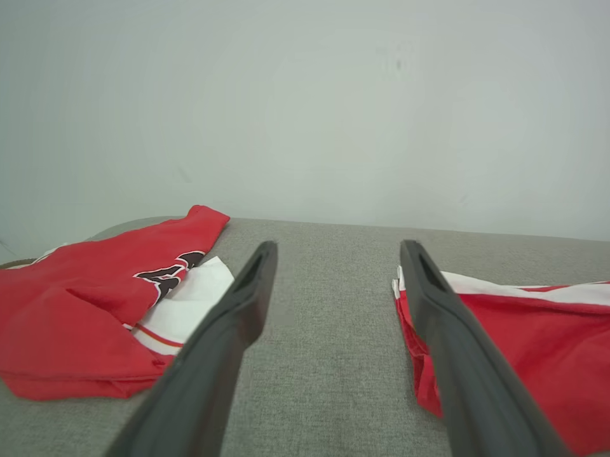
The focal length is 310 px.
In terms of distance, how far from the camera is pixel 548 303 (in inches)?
9.40

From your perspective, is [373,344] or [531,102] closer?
[373,344]

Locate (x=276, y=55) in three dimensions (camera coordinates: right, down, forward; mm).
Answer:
(-48, -291, 518)

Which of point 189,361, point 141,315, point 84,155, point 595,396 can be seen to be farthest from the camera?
point 84,155

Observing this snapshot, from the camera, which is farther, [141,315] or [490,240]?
[490,240]

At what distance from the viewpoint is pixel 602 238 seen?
0.588 m

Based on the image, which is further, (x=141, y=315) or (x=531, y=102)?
(x=531, y=102)

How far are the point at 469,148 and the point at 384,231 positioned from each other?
0.265 m

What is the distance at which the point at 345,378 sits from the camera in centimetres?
21.7

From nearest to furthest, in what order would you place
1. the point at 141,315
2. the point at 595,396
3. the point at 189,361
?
the point at 189,361
the point at 595,396
the point at 141,315

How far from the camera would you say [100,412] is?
0.204m

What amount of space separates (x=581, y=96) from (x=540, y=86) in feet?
0.266

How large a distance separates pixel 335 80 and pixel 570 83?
1.361 ft

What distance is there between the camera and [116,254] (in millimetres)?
348

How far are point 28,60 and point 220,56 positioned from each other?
34.6 centimetres

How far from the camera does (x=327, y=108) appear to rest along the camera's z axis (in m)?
0.543

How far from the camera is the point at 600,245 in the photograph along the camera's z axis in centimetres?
41.6

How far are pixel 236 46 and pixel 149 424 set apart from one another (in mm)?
580

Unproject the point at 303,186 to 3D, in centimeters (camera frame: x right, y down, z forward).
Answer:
(-0.3, -8.0, 60.2)

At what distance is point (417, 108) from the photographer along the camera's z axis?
0.527 m

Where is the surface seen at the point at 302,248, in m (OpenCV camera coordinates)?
(-0.003, 0.024, 0.377)

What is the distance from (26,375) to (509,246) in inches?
19.84

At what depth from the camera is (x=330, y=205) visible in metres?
0.612
